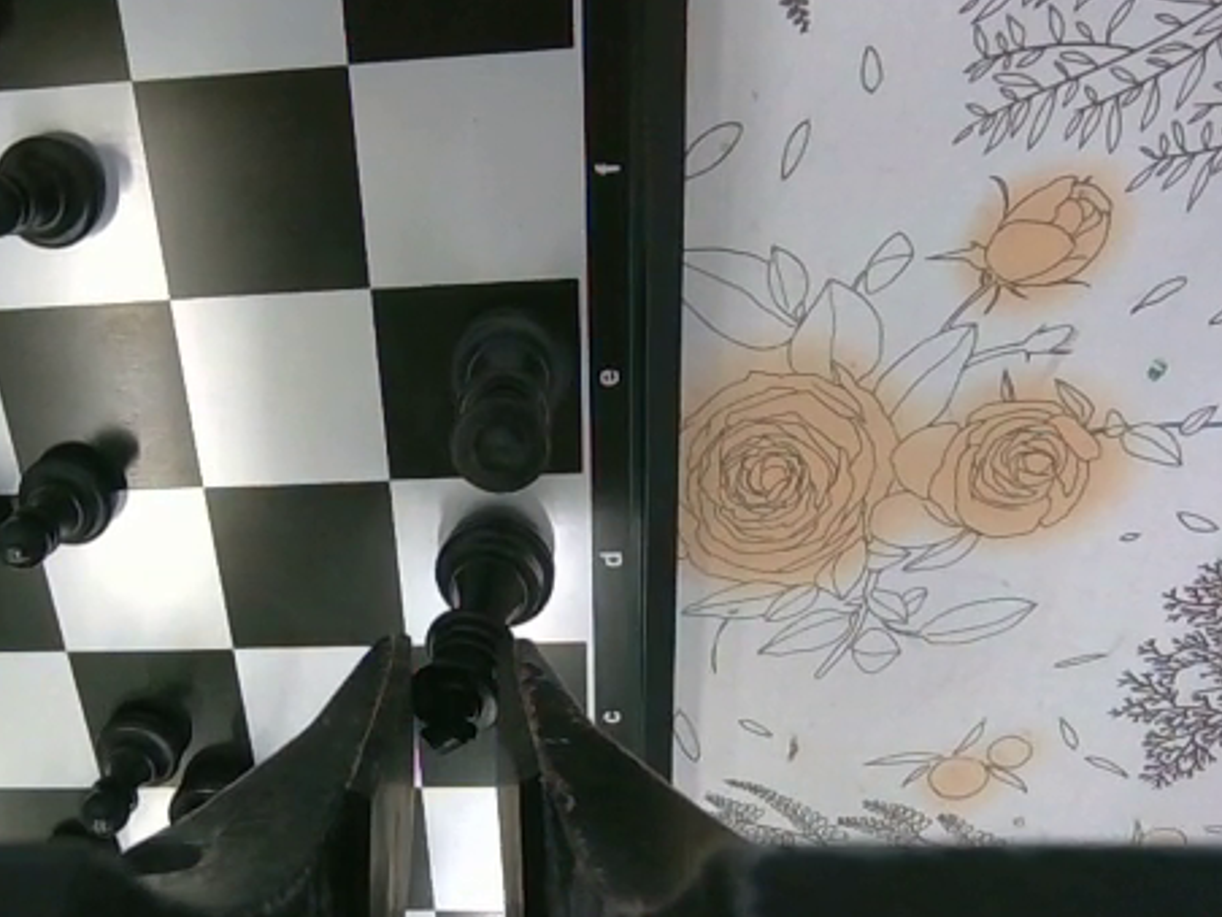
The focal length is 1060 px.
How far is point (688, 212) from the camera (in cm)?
16.9
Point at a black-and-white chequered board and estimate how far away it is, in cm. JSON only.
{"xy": [333, 123], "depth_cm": 15.1}
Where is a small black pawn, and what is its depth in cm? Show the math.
Pixel: (47, 190)
Edges: (32, 139), (32, 242)
Size in pixels = 242 - 139 = 103 px
Real size ~ 1.5 cm
Distance = focal length * real size / size in pixels = 1060 * 1.5 / 103 = 15.4 cm
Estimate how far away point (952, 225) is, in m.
0.167
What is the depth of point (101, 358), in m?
0.169
